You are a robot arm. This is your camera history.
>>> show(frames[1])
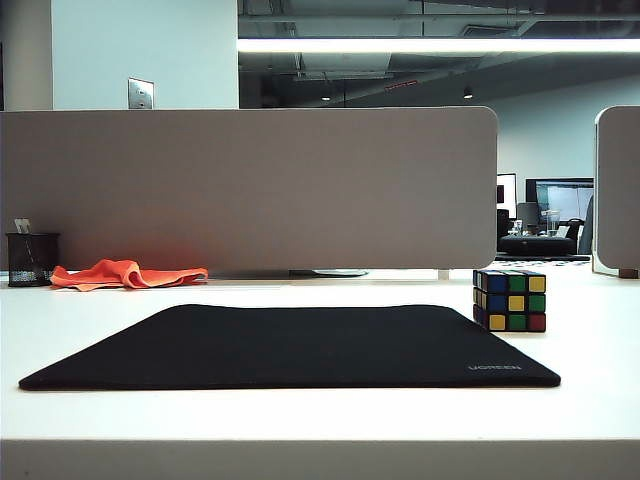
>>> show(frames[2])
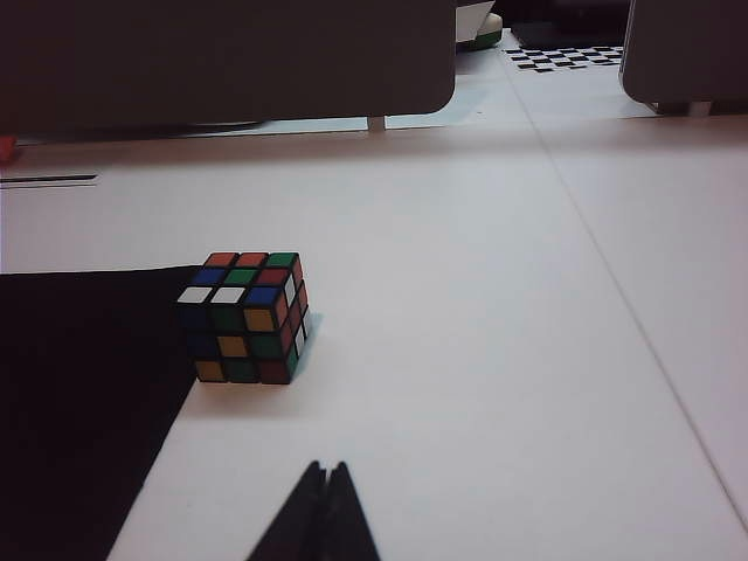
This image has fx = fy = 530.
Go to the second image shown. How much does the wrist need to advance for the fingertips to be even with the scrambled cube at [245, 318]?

6.8 in from the fingertips.

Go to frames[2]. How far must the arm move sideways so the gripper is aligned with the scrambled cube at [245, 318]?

I'd say 2.7 in left.

